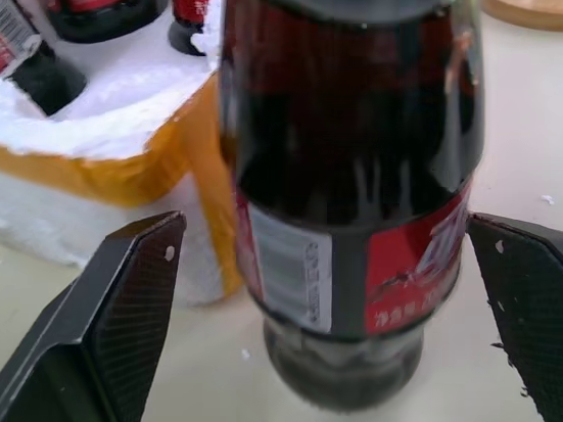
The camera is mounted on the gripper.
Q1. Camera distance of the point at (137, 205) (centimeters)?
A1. 10.3

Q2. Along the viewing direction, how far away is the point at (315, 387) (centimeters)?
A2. 13.6

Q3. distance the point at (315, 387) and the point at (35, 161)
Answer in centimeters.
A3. 11.0

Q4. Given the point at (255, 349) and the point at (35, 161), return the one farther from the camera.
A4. point at (255, 349)

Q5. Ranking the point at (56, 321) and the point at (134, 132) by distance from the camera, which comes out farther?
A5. point at (134, 132)

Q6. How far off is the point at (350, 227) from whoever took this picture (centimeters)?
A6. 6.8

